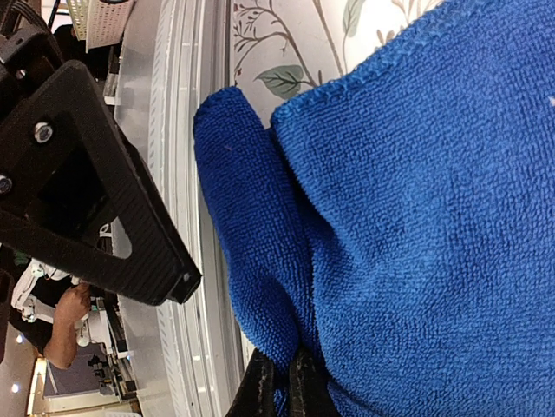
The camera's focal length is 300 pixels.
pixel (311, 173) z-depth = 8.2 cm
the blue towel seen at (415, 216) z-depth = 6.8 cm
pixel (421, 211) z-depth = 6.6 cm
